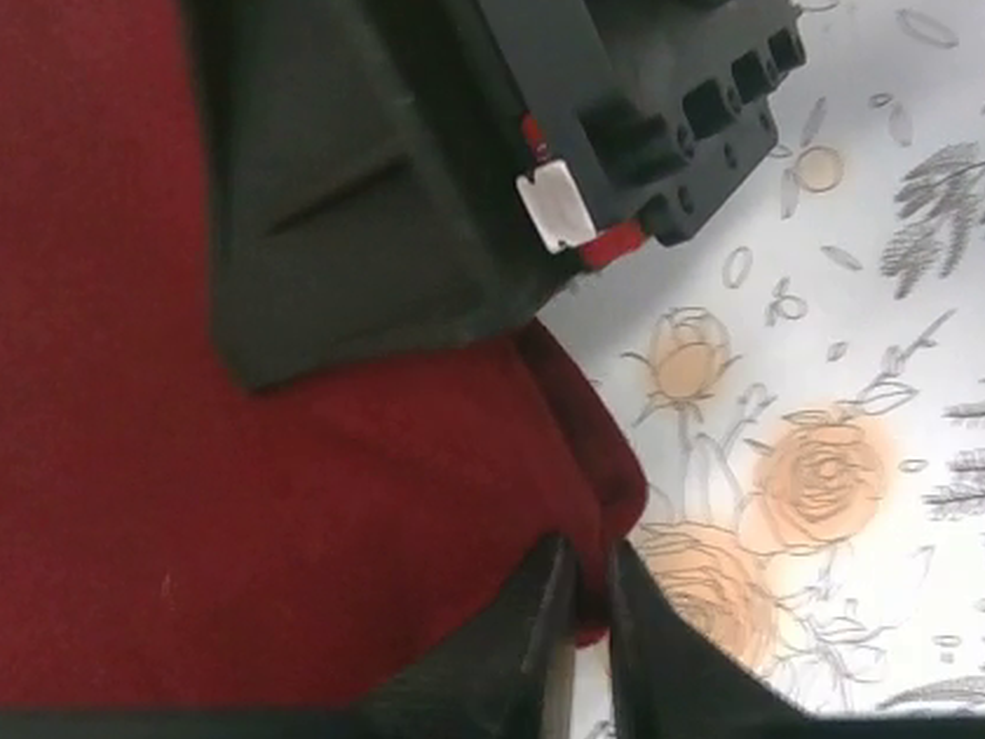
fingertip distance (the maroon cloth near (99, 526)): 8 centimetres.
